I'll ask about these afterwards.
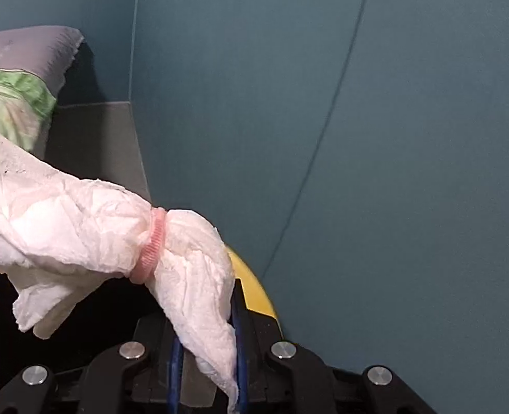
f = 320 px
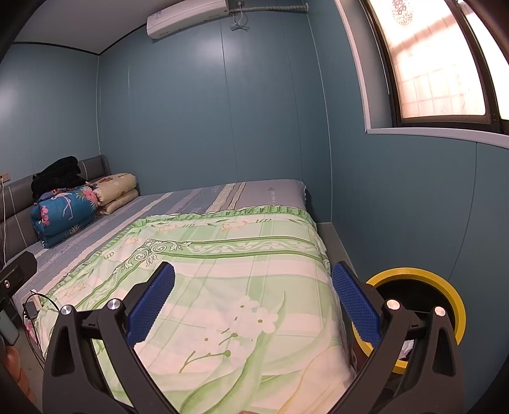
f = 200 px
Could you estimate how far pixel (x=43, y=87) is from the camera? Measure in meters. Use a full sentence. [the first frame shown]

Pixel (x=43, y=87) has a depth from the camera of 0.638 meters.

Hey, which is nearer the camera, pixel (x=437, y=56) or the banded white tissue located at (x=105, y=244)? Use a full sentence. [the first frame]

Of the two, pixel (x=437, y=56) and the banded white tissue located at (x=105, y=244), the one nearest the camera is the banded white tissue located at (x=105, y=244).

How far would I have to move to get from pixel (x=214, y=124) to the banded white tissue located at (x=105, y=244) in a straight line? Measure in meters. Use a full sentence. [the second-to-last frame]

As the crow flies, pixel (x=214, y=124) to the banded white tissue located at (x=105, y=244) is 0.382 meters.

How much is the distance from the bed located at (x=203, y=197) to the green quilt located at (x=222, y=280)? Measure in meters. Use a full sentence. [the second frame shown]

Measured in 3D, the distance from the bed located at (x=203, y=197) to the green quilt located at (x=222, y=280) is 1.076 meters.

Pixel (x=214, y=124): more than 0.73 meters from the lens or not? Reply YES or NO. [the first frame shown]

NO

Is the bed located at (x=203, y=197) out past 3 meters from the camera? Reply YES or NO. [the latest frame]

NO

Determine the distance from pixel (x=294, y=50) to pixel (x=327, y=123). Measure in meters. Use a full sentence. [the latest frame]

From pixel (x=294, y=50) to pixel (x=327, y=123) it is 0.750 meters.

